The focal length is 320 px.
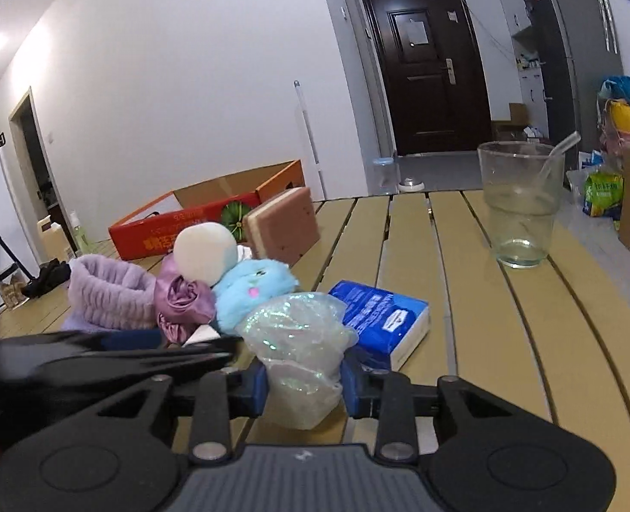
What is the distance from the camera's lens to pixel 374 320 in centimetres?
19.9

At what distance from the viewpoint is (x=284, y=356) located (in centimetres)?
11.8

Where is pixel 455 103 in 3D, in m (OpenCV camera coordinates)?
(1.644, -1.817, 3.194)

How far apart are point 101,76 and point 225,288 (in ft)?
8.278

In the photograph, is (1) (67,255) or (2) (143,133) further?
(2) (143,133)

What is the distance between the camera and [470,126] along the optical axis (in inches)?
128.31

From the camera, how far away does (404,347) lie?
18.8 cm

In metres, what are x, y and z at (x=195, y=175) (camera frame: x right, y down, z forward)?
(-0.758, -0.526, 1.896)

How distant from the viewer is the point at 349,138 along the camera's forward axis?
1558mm

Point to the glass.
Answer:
(519, 204)

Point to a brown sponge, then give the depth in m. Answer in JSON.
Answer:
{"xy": [283, 226], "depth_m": 0.341}

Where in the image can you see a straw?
[568,142]

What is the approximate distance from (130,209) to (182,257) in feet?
7.737

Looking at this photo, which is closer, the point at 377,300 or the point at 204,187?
the point at 377,300

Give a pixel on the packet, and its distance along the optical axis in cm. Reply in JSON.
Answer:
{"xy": [382, 316], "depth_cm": 20.1}

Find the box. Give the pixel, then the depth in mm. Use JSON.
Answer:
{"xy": [152, 233], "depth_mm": 489}

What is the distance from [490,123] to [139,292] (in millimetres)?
4002

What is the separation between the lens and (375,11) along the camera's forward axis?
2912 millimetres

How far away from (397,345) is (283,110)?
163.6 cm

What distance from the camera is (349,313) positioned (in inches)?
8.24

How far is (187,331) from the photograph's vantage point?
255 mm

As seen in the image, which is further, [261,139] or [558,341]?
[261,139]

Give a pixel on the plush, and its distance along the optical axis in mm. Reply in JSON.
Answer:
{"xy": [253, 290], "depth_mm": 250}
